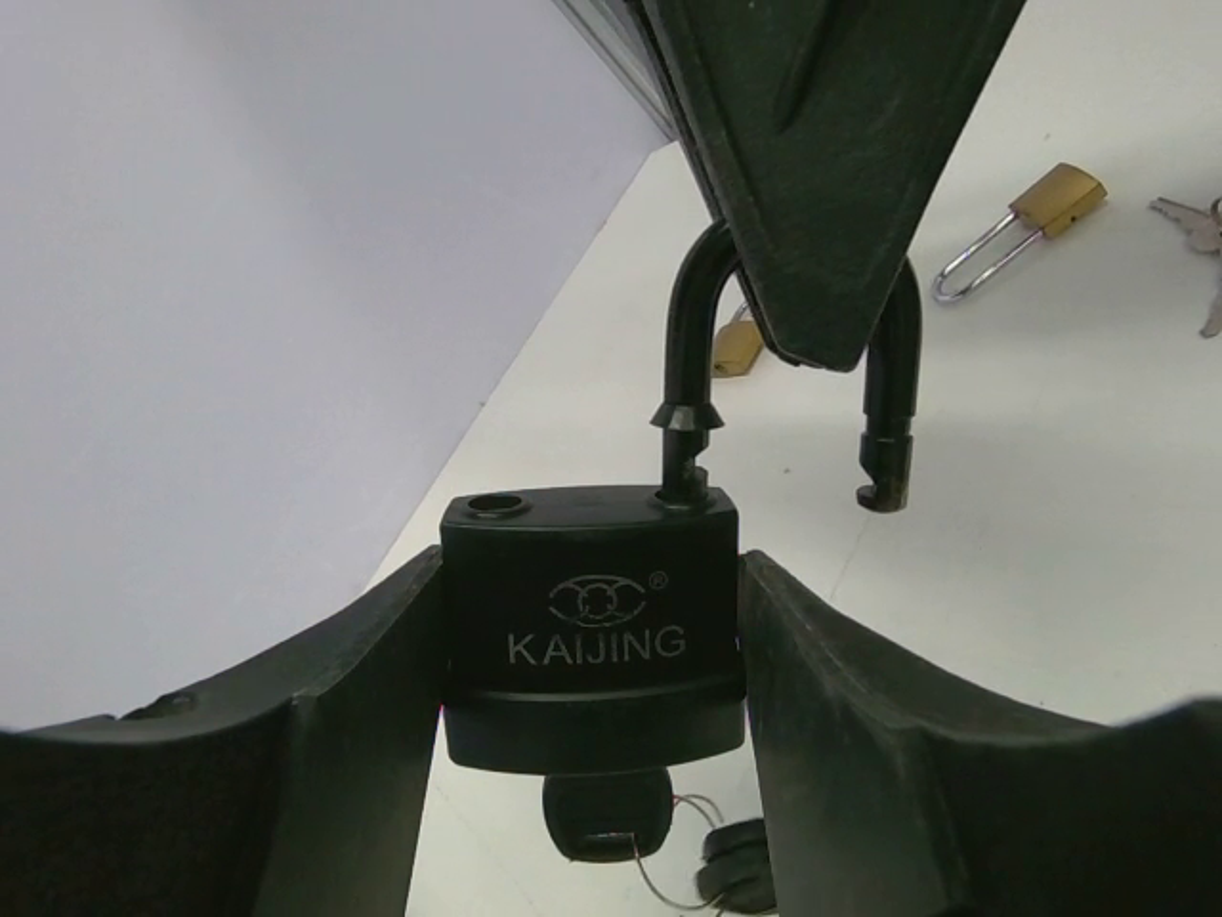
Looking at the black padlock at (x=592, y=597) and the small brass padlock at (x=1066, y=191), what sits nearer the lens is the black padlock.
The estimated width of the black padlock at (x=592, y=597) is 0.050 m.
